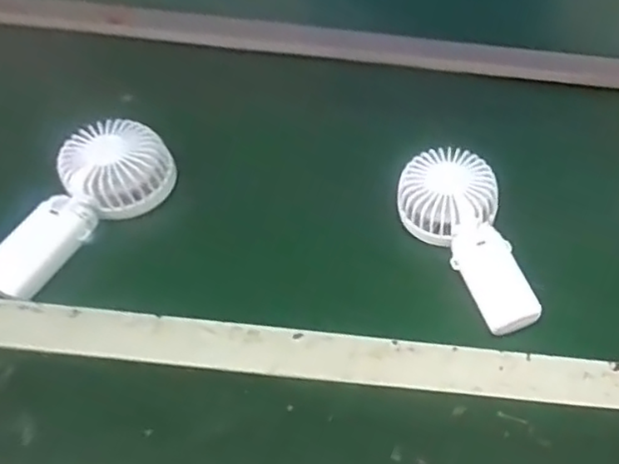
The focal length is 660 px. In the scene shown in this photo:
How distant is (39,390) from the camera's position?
19.85 inches

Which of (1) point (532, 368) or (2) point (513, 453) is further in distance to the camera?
(1) point (532, 368)

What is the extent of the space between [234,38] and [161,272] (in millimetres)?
273

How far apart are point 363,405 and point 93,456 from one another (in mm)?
177

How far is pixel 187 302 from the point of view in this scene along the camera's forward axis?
82.7 centimetres

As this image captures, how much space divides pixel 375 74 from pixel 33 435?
1.692 feet

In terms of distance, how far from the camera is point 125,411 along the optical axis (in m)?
0.48

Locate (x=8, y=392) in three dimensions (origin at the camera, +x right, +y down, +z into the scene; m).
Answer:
(-0.198, 0.114, 0.508)

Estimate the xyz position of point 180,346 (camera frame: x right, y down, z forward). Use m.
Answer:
(-0.090, 0.087, 0.517)

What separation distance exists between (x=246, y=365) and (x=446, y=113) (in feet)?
1.46

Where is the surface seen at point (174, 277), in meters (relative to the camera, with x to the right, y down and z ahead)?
(-0.145, 0.057, 0.815)

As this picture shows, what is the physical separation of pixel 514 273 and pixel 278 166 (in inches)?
14.91

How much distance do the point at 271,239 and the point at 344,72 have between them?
0.21 m

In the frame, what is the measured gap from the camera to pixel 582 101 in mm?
765

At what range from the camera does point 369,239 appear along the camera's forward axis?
33.35 inches

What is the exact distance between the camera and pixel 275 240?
836 mm

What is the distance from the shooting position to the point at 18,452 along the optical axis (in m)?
0.48

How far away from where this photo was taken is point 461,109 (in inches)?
31.67

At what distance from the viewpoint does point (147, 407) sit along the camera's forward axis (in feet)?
1.59
